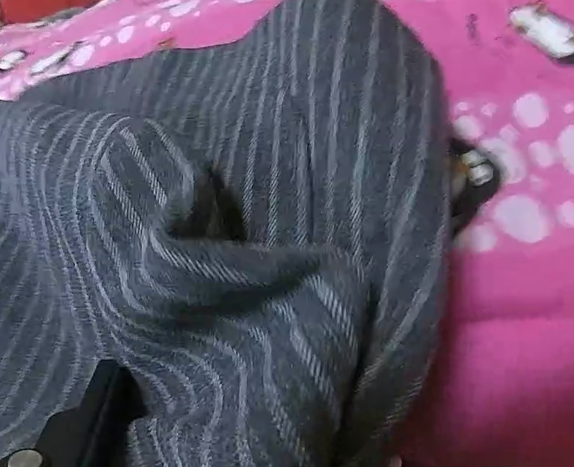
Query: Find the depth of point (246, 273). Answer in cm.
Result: approx. 9.8 cm
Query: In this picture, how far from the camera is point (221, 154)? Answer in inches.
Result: approx. 5.0 in
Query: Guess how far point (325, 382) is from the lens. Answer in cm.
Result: approx. 8.4 cm
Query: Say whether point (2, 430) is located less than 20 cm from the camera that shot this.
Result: yes
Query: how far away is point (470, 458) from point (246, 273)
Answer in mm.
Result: approx. 72 mm
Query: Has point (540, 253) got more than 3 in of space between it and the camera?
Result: yes
